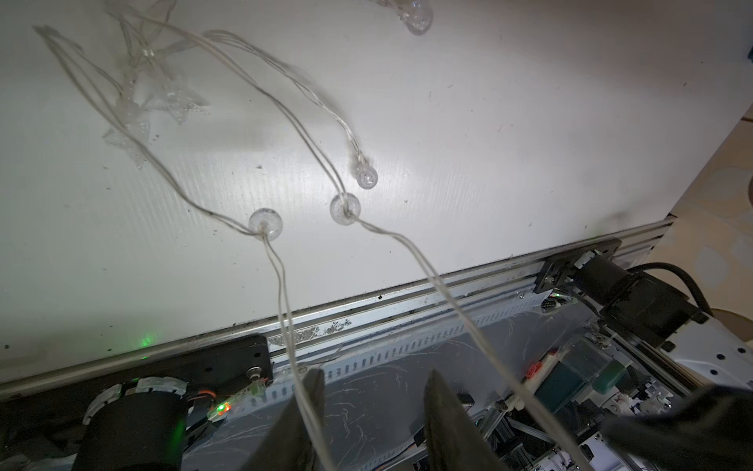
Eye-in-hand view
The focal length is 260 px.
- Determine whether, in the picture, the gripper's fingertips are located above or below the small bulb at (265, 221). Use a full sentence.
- In the picture, the gripper's fingertips are below the small bulb at (265, 221).
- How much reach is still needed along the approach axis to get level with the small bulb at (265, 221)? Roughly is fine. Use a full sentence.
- The forward offset of the small bulb at (265, 221) from the gripper's fingertips along the gripper's pointing direction is 12 centimetres.
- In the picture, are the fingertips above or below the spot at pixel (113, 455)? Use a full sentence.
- The fingertips appear above the spot at pixel (113, 455) in the picture.
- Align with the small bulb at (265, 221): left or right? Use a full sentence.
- From the hand's current position, the small bulb at (265, 221) is to the left.
